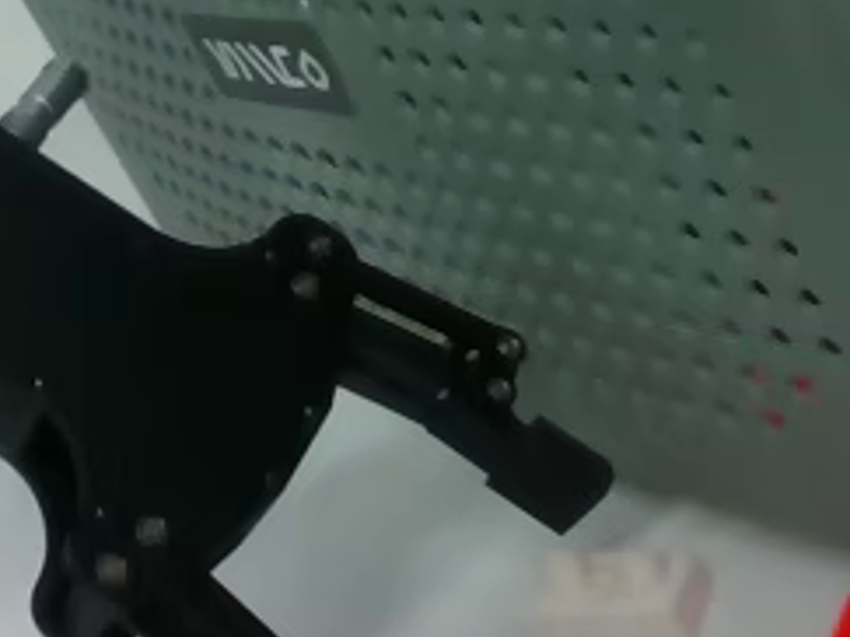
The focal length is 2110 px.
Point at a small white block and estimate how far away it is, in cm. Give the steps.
Position in the image: (610, 600)
Opposite edges: (540, 600), (708, 600)
Apparent size = 708 − 540 = 168 px
Physical size ≈ 3.4 cm
Distance from the camera = focal length × physical size / apparent size = 2110 × 3.4 / 168 = 42.7 cm
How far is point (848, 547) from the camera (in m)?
0.389
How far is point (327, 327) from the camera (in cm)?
37.4
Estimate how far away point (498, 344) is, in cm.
39.4
